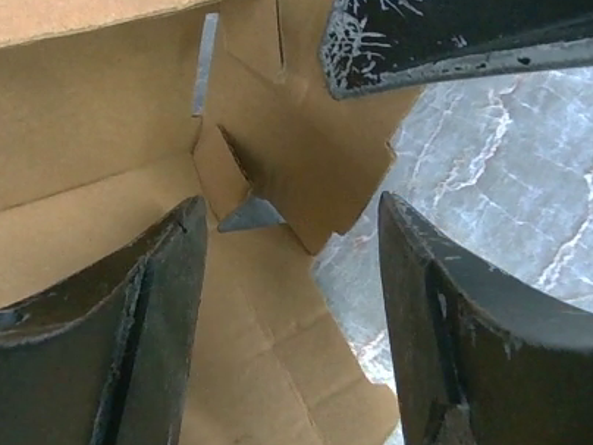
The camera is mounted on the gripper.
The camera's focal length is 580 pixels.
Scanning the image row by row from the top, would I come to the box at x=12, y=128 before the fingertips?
yes
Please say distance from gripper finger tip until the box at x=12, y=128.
about 0.070 metres
